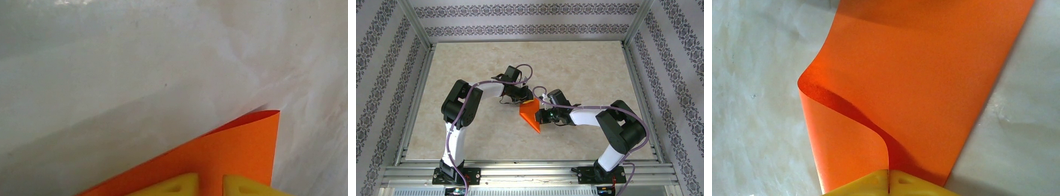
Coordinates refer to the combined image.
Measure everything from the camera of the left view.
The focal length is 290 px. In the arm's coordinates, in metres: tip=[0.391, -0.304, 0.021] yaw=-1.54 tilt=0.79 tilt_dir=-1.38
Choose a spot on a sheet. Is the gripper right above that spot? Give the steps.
Sheet: at (235, 146)
Going straight down, the gripper lands at: (203, 184)
Error right in the image: about 0.014 m
Error up in the image: about 0.009 m
Image right, in the arm's axes = (cos(yaw), sin(yaw)) = (cos(-1.54), sin(-1.54)) = (0.031, -1.000)
Image up, in the arm's axes = (-sin(yaw), cos(yaw)) = (1.000, 0.031)
Move = error right * image right + error up * image up = 0.014 * (0.031, -1.000) + 0.009 * (1.000, 0.031) = (0.009, -0.014) m
Target = tip + move = (0.391, -0.304) + (0.009, -0.014) = (0.400, -0.318) m
Distance to move = sqrt(0.009^2 + (-0.014)^2) = 0.017 m
Lined up (within 0.02 m)? 0.017 < 0.02, so yes
